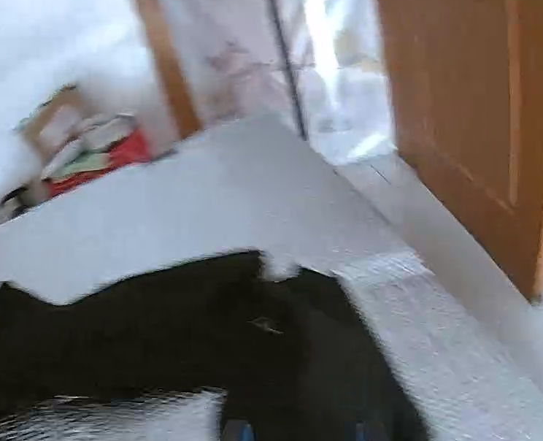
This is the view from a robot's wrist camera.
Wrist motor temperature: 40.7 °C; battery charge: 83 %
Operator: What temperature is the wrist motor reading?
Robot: 40.7 °C
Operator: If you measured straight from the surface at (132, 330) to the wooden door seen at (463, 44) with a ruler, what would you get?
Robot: About 1143 mm apart.
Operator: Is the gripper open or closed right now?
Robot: It looks open, with two small tips apart at the bottom edge.
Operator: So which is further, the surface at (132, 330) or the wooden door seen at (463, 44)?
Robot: The wooden door seen at (463, 44) is the farther one.
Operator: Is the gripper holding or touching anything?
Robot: Nothing that can be clearly seen.
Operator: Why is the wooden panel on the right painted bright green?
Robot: It isn't green; it's brown.
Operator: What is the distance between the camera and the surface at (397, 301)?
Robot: The depth is 262 mm.
